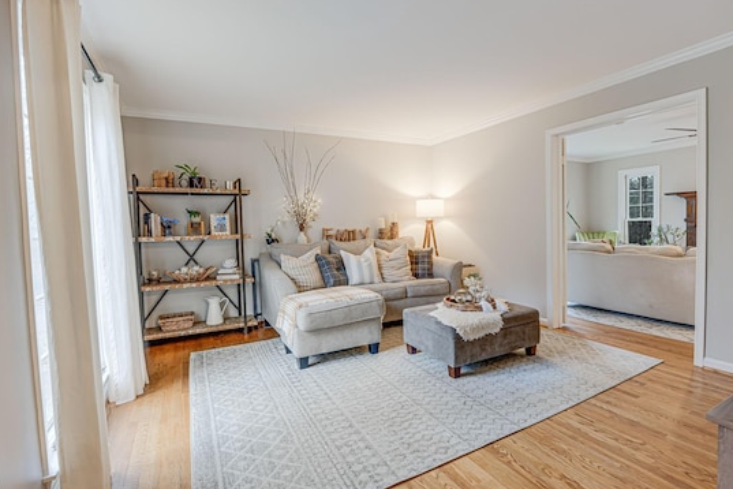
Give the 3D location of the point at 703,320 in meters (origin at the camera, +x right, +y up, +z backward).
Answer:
(2.61, -0.58, -2.83)

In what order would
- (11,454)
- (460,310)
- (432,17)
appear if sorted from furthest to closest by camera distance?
(460,310), (432,17), (11,454)

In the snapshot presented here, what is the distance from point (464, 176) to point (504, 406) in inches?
133

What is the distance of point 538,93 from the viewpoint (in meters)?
3.71

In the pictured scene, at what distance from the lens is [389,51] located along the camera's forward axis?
9.00 feet

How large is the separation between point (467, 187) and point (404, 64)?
2.42 meters

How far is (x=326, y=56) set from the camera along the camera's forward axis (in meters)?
2.83

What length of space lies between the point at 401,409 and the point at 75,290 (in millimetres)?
1831

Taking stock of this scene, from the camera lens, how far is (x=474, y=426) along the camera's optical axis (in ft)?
7.03

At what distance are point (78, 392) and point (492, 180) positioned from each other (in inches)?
171

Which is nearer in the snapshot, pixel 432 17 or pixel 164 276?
pixel 432 17

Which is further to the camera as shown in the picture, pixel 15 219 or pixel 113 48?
pixel 113 48

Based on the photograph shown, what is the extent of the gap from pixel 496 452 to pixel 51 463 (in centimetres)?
202

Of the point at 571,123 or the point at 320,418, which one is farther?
the point at 571,123

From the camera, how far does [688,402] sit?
7.62 ft

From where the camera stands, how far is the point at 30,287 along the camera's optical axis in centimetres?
151

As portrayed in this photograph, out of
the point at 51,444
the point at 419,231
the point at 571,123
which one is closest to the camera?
the point at 51,444

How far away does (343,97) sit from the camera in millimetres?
3742

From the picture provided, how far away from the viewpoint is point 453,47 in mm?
2690

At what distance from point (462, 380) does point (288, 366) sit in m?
1.39

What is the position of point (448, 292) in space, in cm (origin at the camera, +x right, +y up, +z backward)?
(97, -57, -442)

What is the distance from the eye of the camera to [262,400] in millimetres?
2551

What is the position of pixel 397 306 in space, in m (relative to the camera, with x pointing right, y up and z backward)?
(0.36, -0.69, -4.20)
